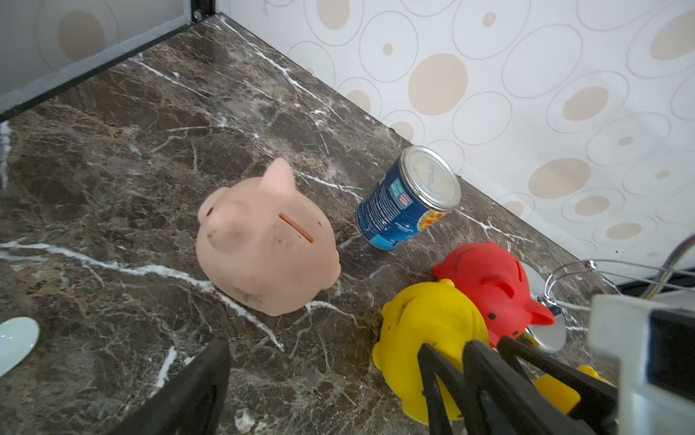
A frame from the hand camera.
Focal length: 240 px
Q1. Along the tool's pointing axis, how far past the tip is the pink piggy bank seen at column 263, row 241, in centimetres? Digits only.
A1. 8.2

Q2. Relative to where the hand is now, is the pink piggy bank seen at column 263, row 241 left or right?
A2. left

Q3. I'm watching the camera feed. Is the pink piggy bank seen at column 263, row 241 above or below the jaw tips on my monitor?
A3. above

